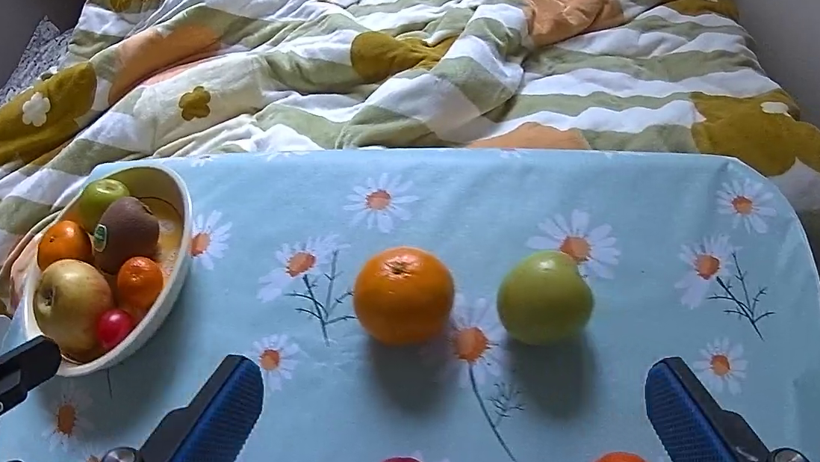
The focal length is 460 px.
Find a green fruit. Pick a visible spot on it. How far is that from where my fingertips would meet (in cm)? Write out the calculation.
Where the fingertips would meet: at (453, 359), depth ≈ 12.9 cm
Green fruit: at (546, 300), depth ≈ 23.8 cm
Ahead = object depth - fingertip depth = 23.8 - 12.9 = 10.9 cm
Right of the fingertips ≈ 5.0 cm
Down from the fingertips ≈ 0.0 cm
Total distance = √(ahead² + right² + down²) = √(10.9² + 5.0² + 0.0²) = 12.0 cm
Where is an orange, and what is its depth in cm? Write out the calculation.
Location: (401, 287)
Edges: (353, 296), (453, 296)
Size in pixels = 453 - 353 = 100 px
True size ≈ 5.7 cm
Distance = focal length × true size / size in pixels = 460 × 5.7 / 100 = 26.2 cm
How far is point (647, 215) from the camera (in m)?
0.318
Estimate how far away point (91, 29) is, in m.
0.794
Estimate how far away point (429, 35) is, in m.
0.806
